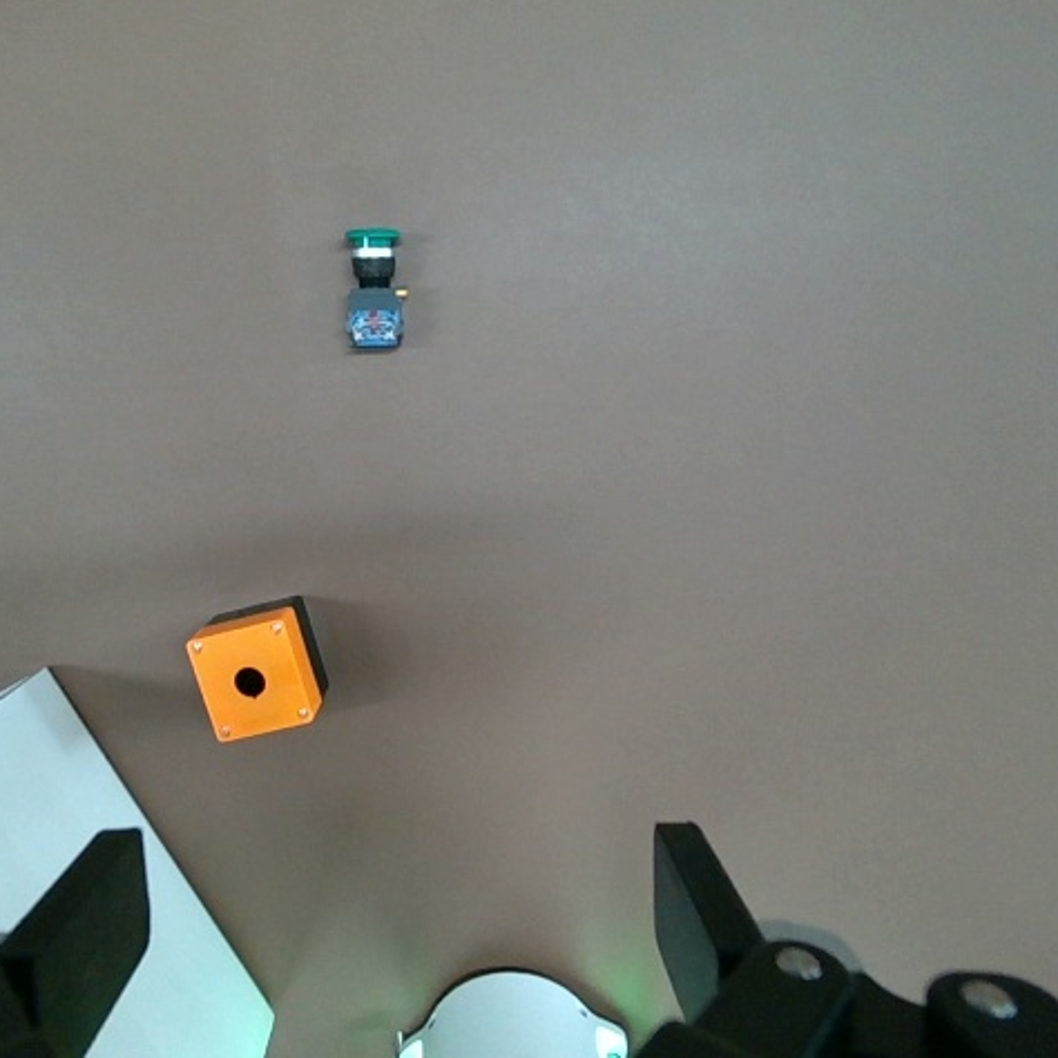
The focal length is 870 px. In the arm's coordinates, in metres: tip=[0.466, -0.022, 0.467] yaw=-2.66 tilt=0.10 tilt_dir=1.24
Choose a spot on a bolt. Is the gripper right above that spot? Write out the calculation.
Bolt: pixel (985, 996)
Going straight down, the gripper lands at: (483, 487)
Gap right in the picture ~ 0.073 m
Gap up in the picture ~ 0.019 m (measured parallel to the ground, though from here the point appears below the landing spot)
Picture right, in the arm's axes = (cos(yaw), sin(yaw)) = (cos(-2.66), sin(-2.66)) = (-0.886, -0.463)
Picture up, in the arm's axes = (-sin(yaw), cos(yaw)) = (0.463, -0.886)
Move = gap right * picture right + gap up * picture up = 0.073 * (-0.886, -0.463) + 0.019 * (0.463, -0.886) = (-0.056, -0.051) m
New position = tip + move = (0.466, -0.022) + (-0.056, -0.051) = (0.410, -0.073) m
Length of the move = sqrt((-0.056)**2 + (-0.051)**2) = 0.076 m
Lined up (within 0.02 m)? 0.076 >= 0.02, so no
